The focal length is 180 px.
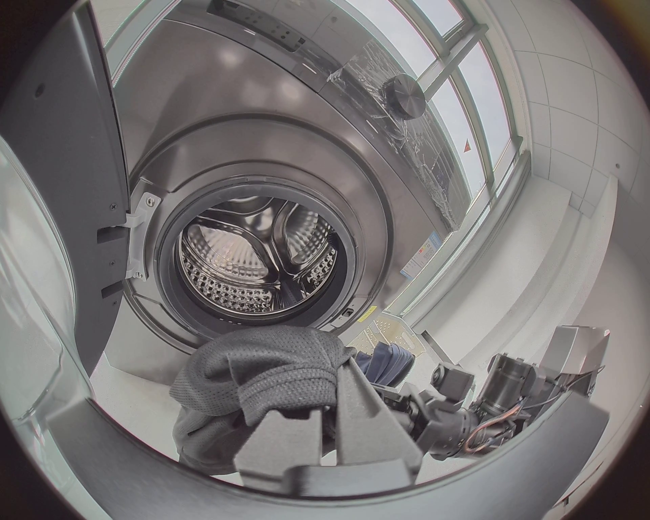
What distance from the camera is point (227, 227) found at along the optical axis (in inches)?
18.23

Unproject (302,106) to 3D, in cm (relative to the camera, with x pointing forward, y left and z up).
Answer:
(14.6, 2.3, 16.0)

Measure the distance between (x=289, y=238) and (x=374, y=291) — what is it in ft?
1.042

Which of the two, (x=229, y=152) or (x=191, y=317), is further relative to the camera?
(x=191, y=317)

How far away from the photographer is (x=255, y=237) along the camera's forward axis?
0.503 meters

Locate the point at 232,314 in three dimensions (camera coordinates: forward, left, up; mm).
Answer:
(348, 202, -120)

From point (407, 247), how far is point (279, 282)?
17.86 inches

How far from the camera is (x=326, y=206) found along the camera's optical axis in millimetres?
224

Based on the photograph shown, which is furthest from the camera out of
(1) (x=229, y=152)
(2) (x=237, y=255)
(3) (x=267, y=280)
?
(3) (x=267, y=280)

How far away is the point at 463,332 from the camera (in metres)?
1.610

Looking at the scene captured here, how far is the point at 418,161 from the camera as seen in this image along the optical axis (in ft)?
0.699

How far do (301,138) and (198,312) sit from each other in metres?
0.334

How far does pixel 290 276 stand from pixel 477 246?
2149 mm

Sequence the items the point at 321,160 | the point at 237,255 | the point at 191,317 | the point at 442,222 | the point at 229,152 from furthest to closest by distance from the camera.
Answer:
the point at 237,255 → the point at 442,222 → the point at 191,317 → the point at 321,160 → the point at 229,152

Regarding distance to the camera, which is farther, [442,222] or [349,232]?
[442,222]

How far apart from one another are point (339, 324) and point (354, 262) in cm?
17.0

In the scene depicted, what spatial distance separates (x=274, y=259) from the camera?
56.8 cm

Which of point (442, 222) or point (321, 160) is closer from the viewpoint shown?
point (321, 160)

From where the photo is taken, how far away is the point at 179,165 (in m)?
0.141

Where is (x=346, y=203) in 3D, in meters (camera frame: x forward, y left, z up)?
(0.237, -0.031, 0.079)

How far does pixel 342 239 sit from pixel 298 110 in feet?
0.578

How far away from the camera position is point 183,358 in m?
0.281

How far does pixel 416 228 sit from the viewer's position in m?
0.295
